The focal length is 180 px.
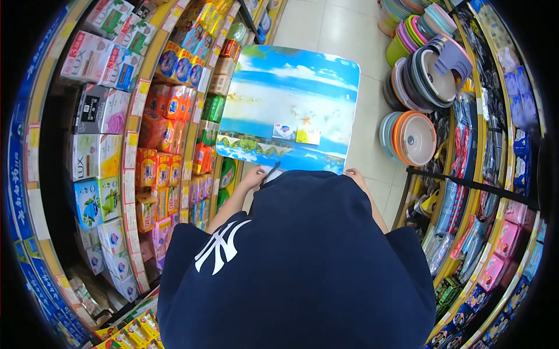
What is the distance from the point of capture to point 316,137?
2.362 ft

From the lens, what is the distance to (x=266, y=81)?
72.9cm

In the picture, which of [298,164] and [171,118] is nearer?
[171,118]

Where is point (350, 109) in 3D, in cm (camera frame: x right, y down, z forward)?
(32.5, -31.1, 70.6)

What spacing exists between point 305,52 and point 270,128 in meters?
0.42

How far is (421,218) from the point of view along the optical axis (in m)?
0.94

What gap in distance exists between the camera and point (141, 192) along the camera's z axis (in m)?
0.44

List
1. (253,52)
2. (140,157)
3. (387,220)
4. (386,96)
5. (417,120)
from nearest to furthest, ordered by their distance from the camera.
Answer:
(140,157)
(253,52)
(417,120)
(386,96)
(387,220)

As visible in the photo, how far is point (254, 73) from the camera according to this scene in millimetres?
729

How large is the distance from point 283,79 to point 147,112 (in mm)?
581

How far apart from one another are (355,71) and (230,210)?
796 millimetres

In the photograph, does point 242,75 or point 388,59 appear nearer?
point 242,75

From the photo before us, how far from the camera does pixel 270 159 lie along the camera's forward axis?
787 mm

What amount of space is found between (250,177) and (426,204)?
110.5 centimetres

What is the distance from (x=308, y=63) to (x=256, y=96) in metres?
0.29

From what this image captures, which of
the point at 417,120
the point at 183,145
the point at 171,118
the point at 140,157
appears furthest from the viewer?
the point at 417,120

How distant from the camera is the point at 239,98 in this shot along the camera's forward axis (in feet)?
2.51

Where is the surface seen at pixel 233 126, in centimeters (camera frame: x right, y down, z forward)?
(-20.2, -24.1, 78.2)

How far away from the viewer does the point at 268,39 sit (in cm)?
103.6

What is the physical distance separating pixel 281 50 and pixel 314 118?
1.271ft

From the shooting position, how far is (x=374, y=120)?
1.08 m

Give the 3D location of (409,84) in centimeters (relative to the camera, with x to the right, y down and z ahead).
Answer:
(74.7, -53.2, 69.3)
